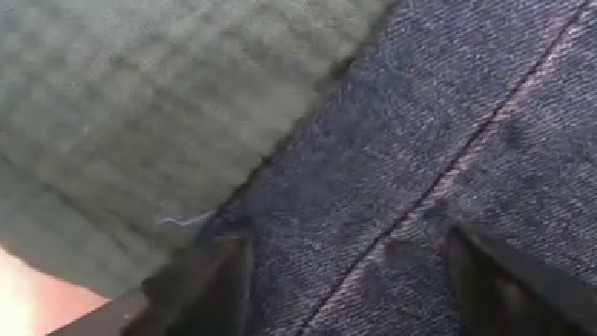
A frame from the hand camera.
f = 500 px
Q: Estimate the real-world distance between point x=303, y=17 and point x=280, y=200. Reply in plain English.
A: Estimated: 4 cm.
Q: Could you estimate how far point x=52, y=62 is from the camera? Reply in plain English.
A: Point x=52, y=62 sits about 10 cm away.
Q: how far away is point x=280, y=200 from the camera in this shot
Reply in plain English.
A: Looks like 11 cm.
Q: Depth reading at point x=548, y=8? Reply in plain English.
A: Estimated at 10 cm.
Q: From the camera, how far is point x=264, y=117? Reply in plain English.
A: Point x=264, y=117 sits about 10 cm away.
